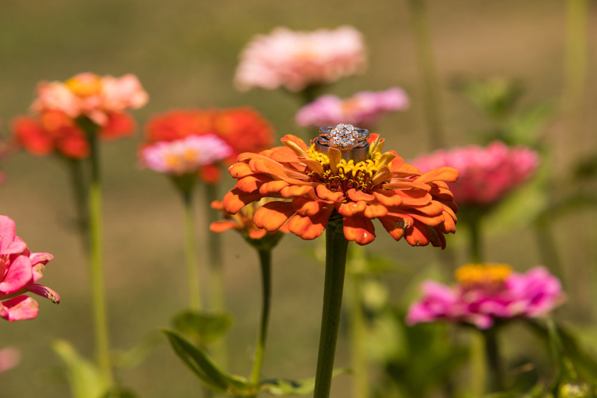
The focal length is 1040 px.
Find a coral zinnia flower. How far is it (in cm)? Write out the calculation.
Position in the image: (344, 192)
Opposite edges: (231, 174), (455, 206)
Apparent span = sqrt((455 - 231)^2 + (206 - 174)^2) = 226 px
Real span ≈ 7.9 cm
Depth = focal length * real span / apparent span = 1040 * 7.9 / 226 = 36.4 cm
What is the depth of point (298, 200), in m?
0.36
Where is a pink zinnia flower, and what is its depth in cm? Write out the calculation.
Position in the image: (488, 296)
Opposite edges: (410, 307), (560, 287)
Apparent span = sqrt((560 - 410)^2 + (307 - 287)^2) = 151 px
Real span ≈ 7.5 cm
Depth = focal length * real span / apparent span = 1040 * 7.5 / 151 = 51.7 cm
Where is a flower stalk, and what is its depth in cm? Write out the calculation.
Position in the image: (97, 253)
Opposite edges: (85, 117), (107, 385)
Apparent span = sqrt((107 - 85)^2 + (385 - 117)^2) = 269 px
Real span ≈ 13.8 cm
Depth = focal length * real span / apparent span = 1040 * 13.8 / 269 = 53.4 cm
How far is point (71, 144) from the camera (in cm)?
64.4
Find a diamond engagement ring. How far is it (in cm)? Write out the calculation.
Position in the image: (344, 141)
Opposite edges: (317, 136), (368, 145)
Apparent span = sqrt((368 - 317)^2 + (145 - 136)^2) = 52 px
Real span ≈ 1.9 cm
Depth = focal length * real span / apparent span = 1040 * 1.9 / 52 = 38.0 cm
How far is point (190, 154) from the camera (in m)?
0.56
